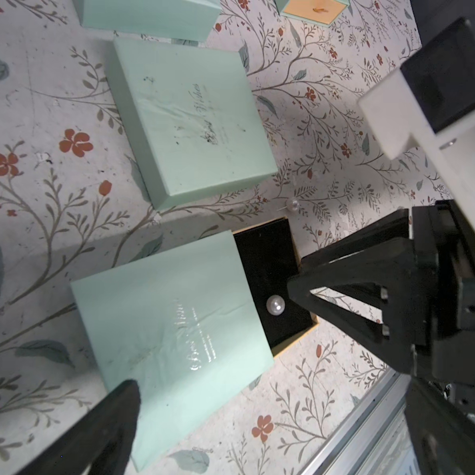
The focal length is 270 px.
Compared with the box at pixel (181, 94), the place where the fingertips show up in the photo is lower.
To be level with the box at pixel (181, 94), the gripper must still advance 13.4 centimeters.
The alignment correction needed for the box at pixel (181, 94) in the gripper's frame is 5.7 centimeters left and 8.8 centimeters up.
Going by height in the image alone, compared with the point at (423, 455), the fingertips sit higher.
